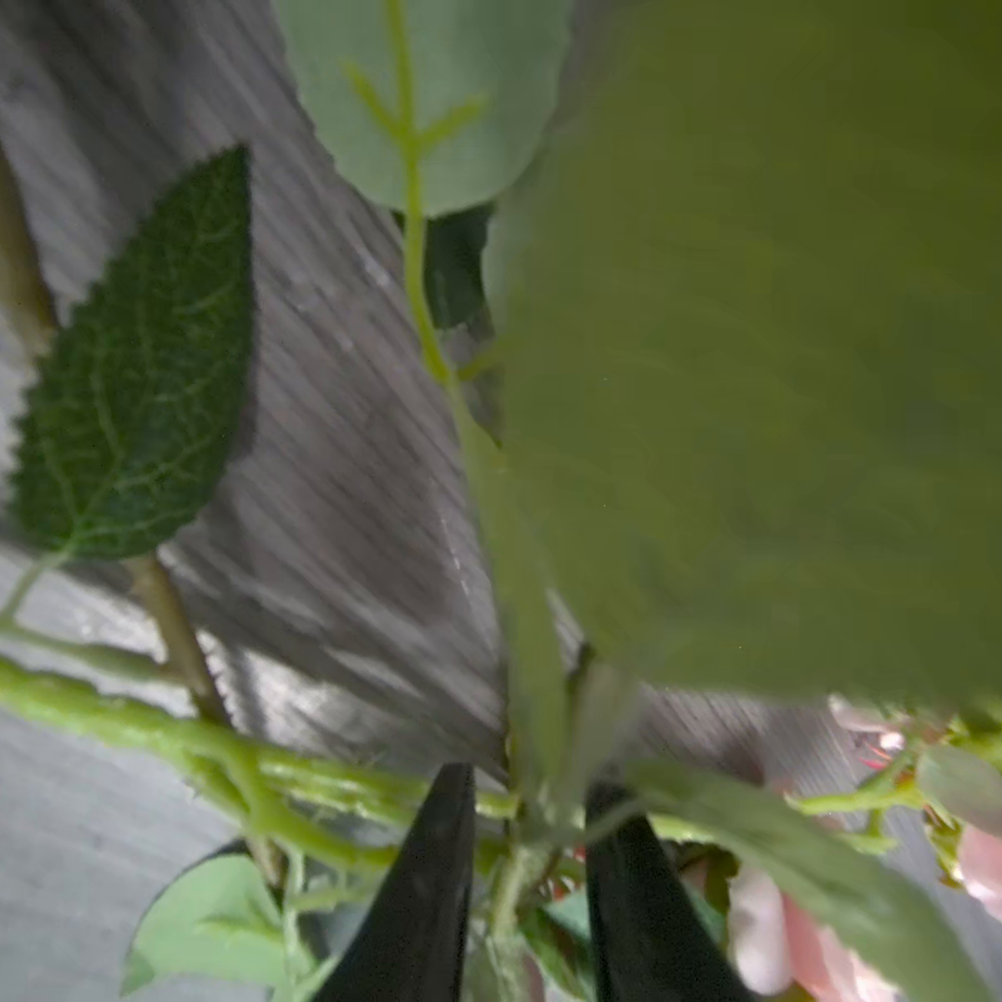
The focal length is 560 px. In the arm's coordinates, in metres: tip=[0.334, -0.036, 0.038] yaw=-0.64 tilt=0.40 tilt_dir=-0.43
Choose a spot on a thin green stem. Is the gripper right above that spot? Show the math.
Thin green stem: pixel (514, 867)
Where the gripper would land: (468, 685)
Offset right in the picture ≈ 0.000 m
Offset up in the picture ≈ -0.020 m
Picture right, in the arm's axes = (cos(yaw), sin(yaw)) = (cos(-0.64), sin(-0.64)) = (0.802, -0.597)
Picture up, in the arm's axes = (-sin(yaw), cos(yaw)) = (0.597, 0.802)
Move = offset right × picture right + offset up × picture up = 0.000 × (0.802, -0.597) + (-0.020) × (0.597, 0.802) = (-0.012, -0.016) m
Goal = tip + move = (0.334, -0.036) + (-0.012, -0.016) = (0.322, -0.052) m
Distance to move = √((-0.012)² + (-0.016)²) = 0.02000 m
Lined up (within 0.02 m)? 0.02000 ≥ 0.02, so no
